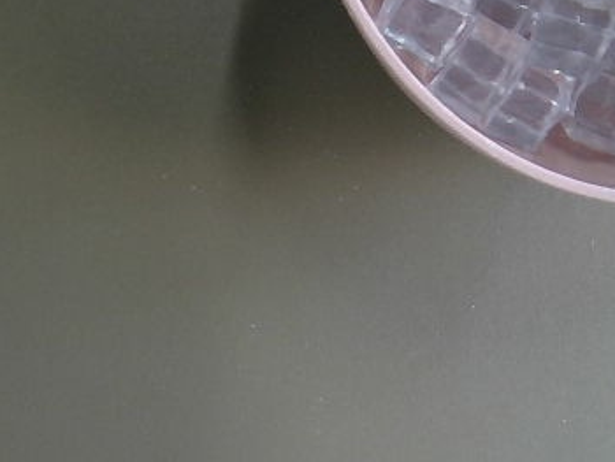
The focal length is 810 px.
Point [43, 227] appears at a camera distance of 30.2 cm.
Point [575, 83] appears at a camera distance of 25.8 cm.
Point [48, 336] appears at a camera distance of 30.2 cm.
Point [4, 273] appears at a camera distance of 30.2 cm.
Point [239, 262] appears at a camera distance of 30.5 cm.
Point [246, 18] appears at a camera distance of 30.5 cm.
